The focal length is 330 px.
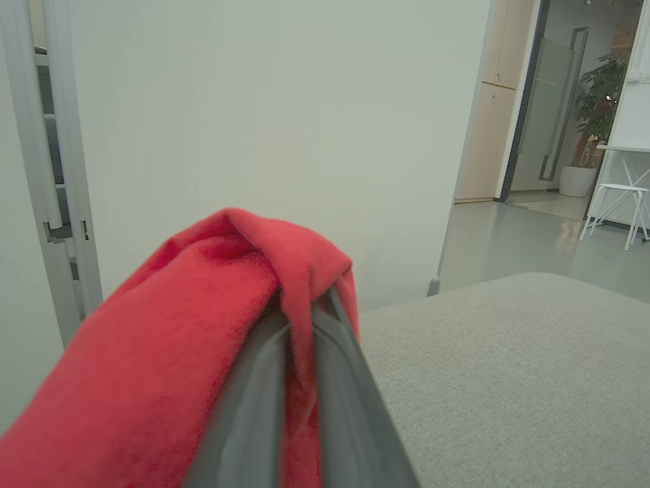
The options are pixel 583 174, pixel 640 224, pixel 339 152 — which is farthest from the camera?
pixel 583 174

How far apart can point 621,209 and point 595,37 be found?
7.639ft

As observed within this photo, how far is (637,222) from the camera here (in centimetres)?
308.8

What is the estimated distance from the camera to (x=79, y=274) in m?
0.558

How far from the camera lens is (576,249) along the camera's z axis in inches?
102.93

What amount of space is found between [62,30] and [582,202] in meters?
5.279

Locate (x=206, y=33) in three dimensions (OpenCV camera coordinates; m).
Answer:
(-0.208, -0.371, 0.559)

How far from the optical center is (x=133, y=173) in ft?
1.834

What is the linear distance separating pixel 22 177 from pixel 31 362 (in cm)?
34.5

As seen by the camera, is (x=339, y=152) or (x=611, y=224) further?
(x=611, y=224)

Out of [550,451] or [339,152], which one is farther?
[339,152]

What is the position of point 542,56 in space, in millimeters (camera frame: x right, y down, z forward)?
(2301, -1994, 3706)

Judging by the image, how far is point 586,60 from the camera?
4.117 meters

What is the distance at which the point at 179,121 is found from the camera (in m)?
0.578

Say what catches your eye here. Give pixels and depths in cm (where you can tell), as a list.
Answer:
- red cloth (180, 352)
- seat (533, 379): 45.5 cm

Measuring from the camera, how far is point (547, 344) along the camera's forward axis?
539mm

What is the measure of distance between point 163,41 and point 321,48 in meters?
0.316

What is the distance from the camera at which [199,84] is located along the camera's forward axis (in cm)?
57.8
